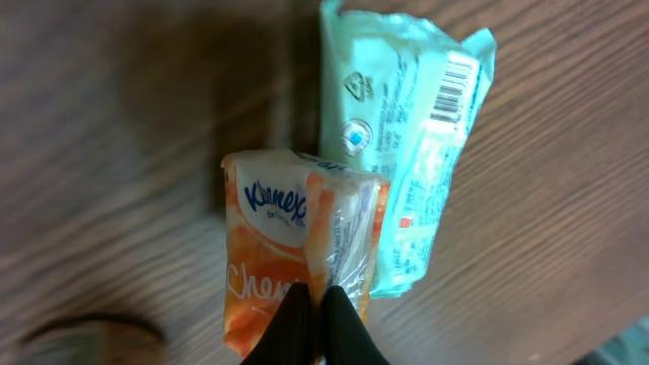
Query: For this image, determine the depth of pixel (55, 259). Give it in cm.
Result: 13.2 cm
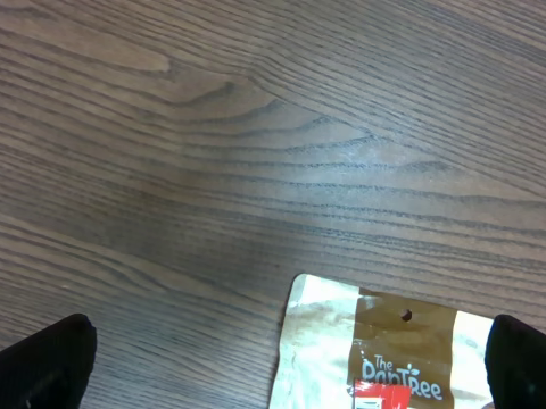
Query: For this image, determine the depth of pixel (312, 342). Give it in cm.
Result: 24.3 cm
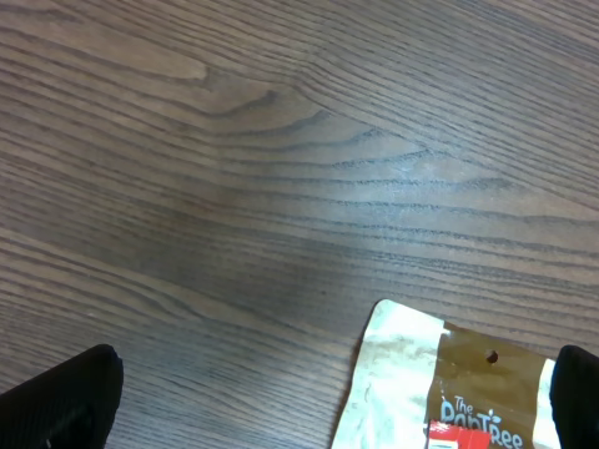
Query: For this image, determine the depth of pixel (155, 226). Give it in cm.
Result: 23.6 cm
